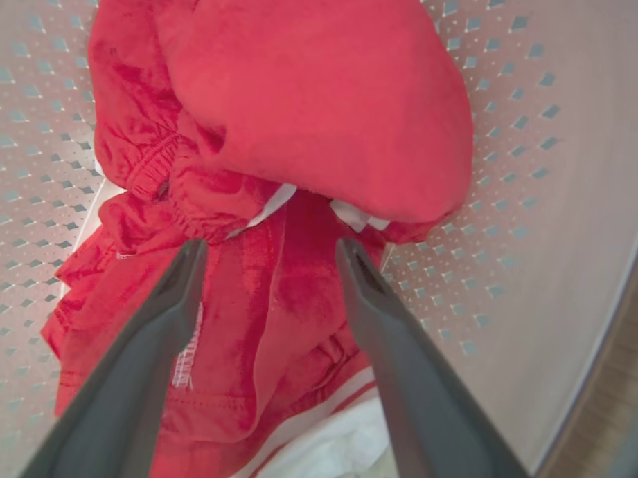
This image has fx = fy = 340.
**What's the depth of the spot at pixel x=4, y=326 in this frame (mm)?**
166 mm.

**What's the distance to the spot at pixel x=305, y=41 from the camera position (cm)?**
11.5 cm.

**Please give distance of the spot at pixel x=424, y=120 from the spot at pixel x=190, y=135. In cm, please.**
8.9 cm.

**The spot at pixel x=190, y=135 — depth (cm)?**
13.3 cm.

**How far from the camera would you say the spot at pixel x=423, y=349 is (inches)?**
2.6 in.

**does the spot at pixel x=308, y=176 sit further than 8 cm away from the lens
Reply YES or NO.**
YES.

